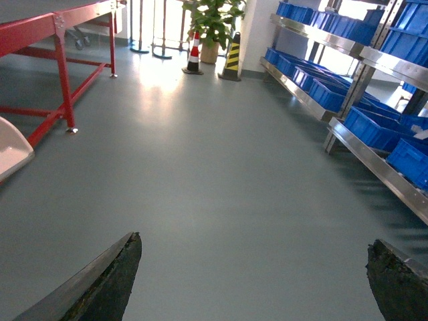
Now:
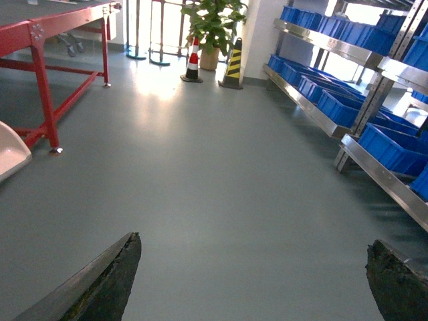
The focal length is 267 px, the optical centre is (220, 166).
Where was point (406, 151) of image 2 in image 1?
[383, 129]
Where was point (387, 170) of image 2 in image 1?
[367, 146]
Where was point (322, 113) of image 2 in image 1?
[313, 100]
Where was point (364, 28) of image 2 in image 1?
[349, 21]
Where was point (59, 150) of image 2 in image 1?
[74, 130]
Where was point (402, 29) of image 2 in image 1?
[382, 22]
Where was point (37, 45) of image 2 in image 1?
[60, 35]
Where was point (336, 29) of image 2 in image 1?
[326, 22]
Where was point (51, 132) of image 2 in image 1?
[69, 114]
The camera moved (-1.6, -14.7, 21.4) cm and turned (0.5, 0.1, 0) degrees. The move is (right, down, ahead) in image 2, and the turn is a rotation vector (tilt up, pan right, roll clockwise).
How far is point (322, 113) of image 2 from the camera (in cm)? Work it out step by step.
Match in image 1: (313, 100)
Lens distortion: small
With the camera's turn undone = (313, 100) rotated by (-0.5, -0.1, 0) degrees = (312, 103)
Disparity in x = 312 - 322 = -10 px
Pixels from centre = 312 - 220 = 92 px
Depth = (focal length * move right - pixels from centre * move ahead) / disparity = (267 * (-1.6) - 92 * 21.4) / (-10) = (-427.2 - 1968.8) / (-10) = -2396 / (-10) = 239.6 cm
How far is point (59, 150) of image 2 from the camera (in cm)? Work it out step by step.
Match in image 1: (74, 130)
Lens distortion: small
With the camera's turn undone = (74, 130) rotated by (-0.5, -0.1, 0) degrees = (74, 132)
Disparity in y = 132 - 150 = -18 px
Pixels from centre = 132 - 166 = -34 px
Depth = (focal length * move down - pixels from centre * move ahead) / disparity = (267 * (-14.7) - (-34) * 21.4) / (-18) = (-3924.9 - (-727.6)) / (-18) = -3197.3 / (-18) = 177.6 cm
